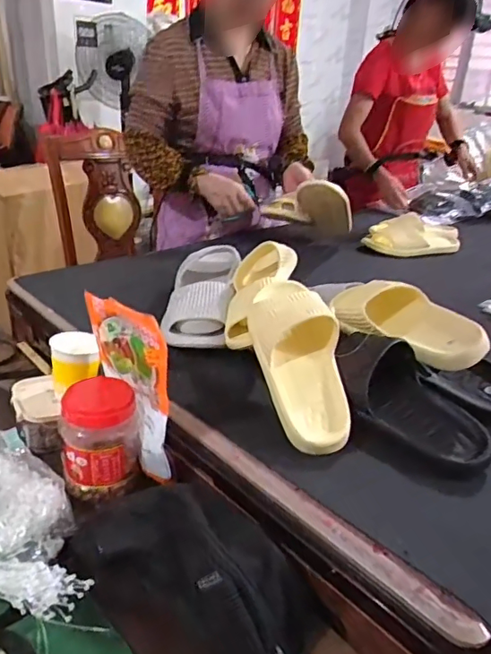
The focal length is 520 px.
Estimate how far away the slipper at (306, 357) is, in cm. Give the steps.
Edge pixels: (282, 281), (323, 455)
Real size across the line of sight ≈ 22.7 cm
Size in the image = √((323 − 282)² + (455 − 281)²) = 179 px
Distance from the camera = focal length × real size ÷ size in the image = 520 × 22.7 ÷ 179 = 65.9 cm
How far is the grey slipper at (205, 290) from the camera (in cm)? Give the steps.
Edge pixels: (210, 246), (192, 348)
Real size across the line of sight ≈ 17.4 cm
Size in the image = √((210 − 192)² + (348 − 246)²) = 104 px
Distance from the camera = focal length × real size ÷ size in the image = 520 × 17.4 ÷ 104 = 87.0 cm
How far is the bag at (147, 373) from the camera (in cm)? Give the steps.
Edge pixels: (112, 298), (161, 482)
Real size across the line of sight ≈ 23.8 cm
Size in the image = √((161 − 112)² + (482 − 298)²) = 190 px
Distance from the camera = focal length × real size ÷ size in the image = 520 × 23.8 ÷ 190 = 65.1 cm
